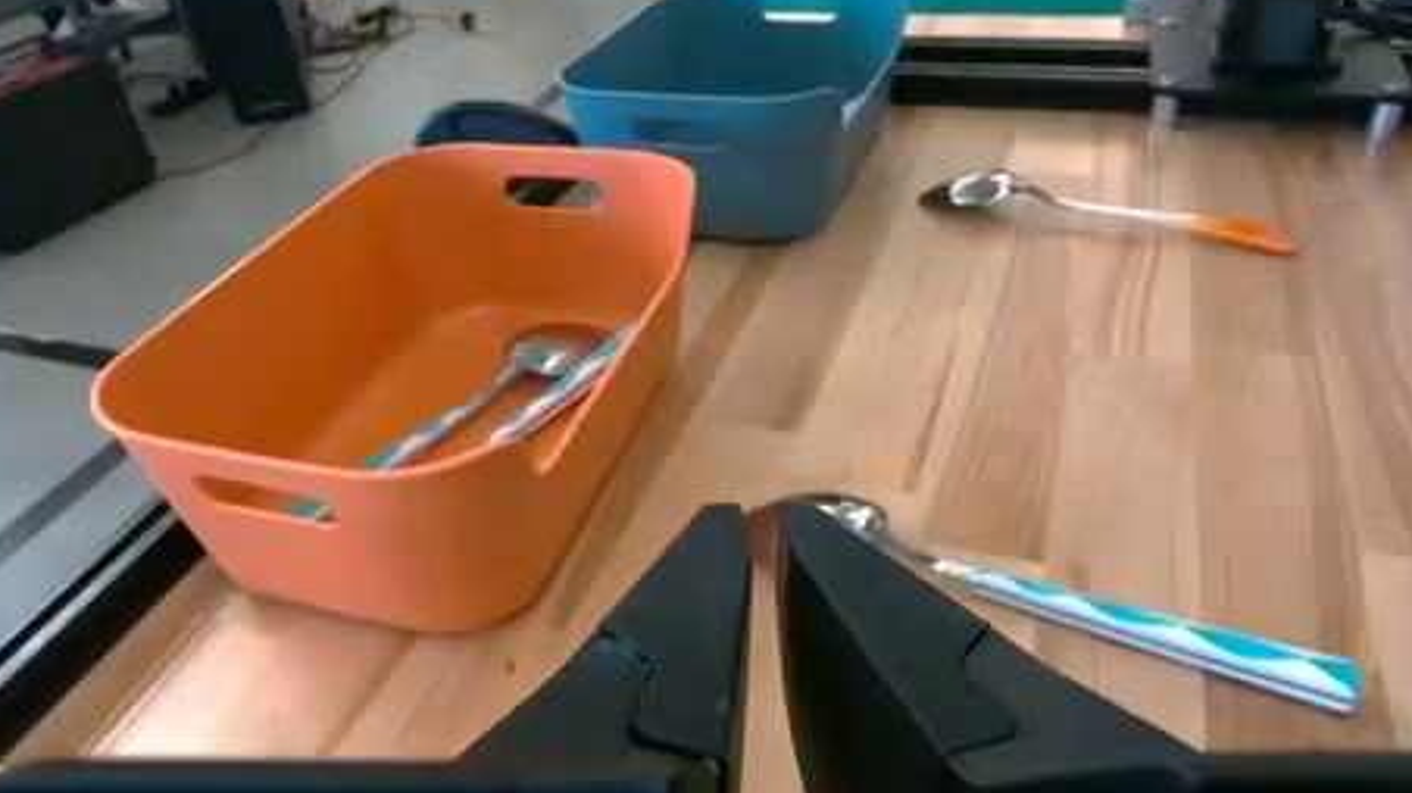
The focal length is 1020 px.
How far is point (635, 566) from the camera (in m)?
0.331
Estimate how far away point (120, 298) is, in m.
2.318
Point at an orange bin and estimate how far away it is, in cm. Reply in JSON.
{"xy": [357, 326], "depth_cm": 41.6}
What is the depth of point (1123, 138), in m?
0.558
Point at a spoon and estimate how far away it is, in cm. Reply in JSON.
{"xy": [982, 192], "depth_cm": 50.6}
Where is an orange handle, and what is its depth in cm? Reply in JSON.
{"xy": [1232, 229], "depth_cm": 46.0}
